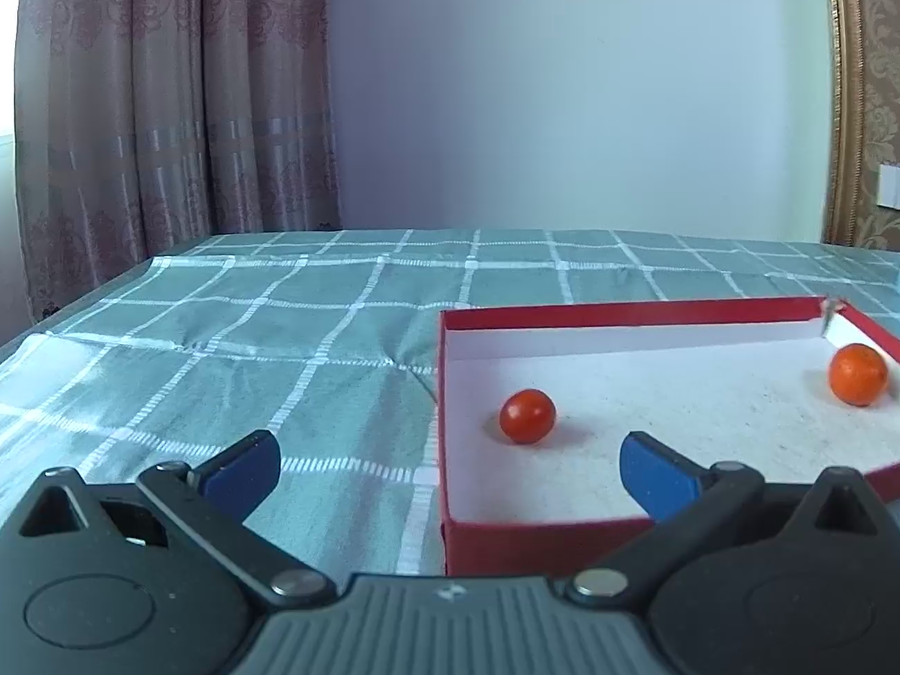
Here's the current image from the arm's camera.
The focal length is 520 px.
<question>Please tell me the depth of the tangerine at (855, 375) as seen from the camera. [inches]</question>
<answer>9.9 inches, roughly.</answer>
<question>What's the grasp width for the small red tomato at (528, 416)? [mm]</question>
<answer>Somewhere near 28 millimetres.</answer>
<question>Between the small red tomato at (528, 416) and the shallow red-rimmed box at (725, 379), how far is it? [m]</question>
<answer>It's about 0.151 metres.</answer>
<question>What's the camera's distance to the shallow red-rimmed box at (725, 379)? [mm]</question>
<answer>Roughly 302 millimetres from the viewpoint.</answer>
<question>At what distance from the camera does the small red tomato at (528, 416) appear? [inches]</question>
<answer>Maybe 9.8 inches.</answer>
